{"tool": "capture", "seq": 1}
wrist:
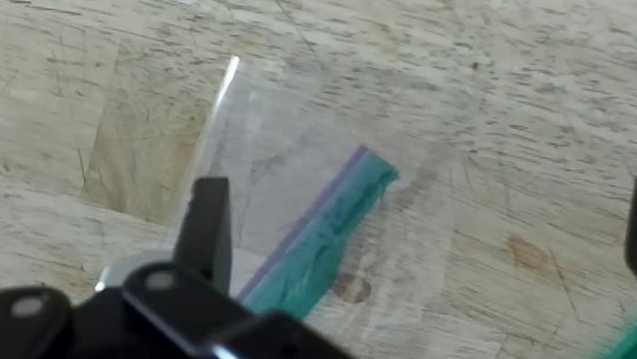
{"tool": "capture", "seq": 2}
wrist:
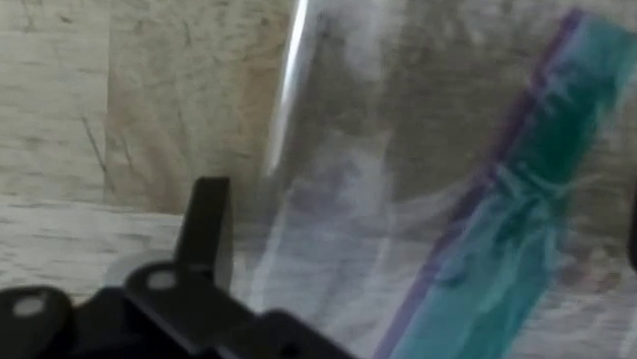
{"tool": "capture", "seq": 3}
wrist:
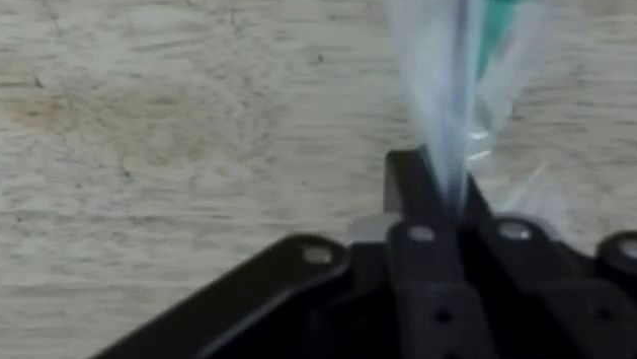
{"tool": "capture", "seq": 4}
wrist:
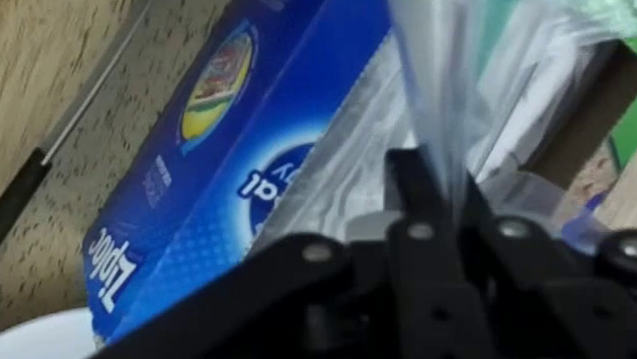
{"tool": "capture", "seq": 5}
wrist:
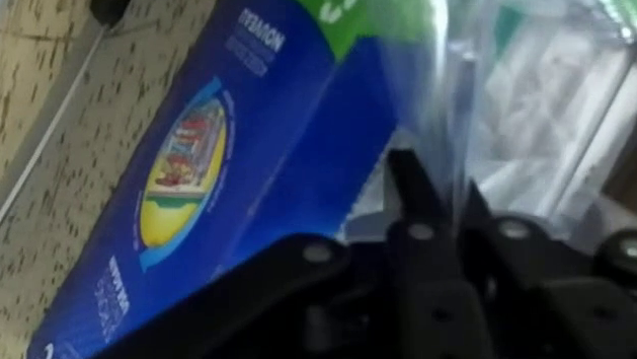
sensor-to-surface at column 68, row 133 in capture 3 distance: 179 millimeters.
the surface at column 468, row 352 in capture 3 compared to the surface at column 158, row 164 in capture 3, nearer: The surface at column 468, row 352 in capture 3.
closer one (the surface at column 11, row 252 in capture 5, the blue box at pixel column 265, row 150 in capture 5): The blue box at pixel column 265, row 150 in capture 5.
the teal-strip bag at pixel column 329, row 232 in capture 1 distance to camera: 278 millimeters.
